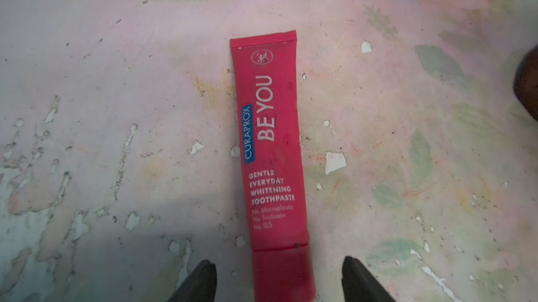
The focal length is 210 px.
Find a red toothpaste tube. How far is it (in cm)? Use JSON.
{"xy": [263, 55], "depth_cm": 12.8}
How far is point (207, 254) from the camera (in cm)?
10.8
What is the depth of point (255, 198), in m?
0.105
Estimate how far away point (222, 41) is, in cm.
14.4
